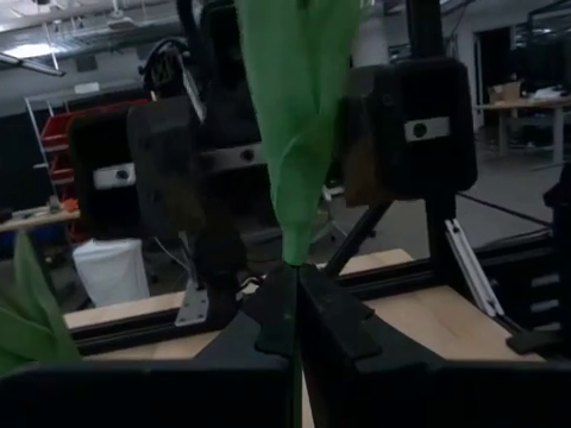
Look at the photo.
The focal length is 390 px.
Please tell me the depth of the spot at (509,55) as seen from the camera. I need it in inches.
185.0 in
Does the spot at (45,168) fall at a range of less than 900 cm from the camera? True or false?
true
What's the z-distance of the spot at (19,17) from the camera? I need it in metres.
3.876 m
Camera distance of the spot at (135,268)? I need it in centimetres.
228.2 cm
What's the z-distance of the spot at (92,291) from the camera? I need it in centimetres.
221.3 cm
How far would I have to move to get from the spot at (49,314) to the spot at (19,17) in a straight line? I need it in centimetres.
499.0 cm
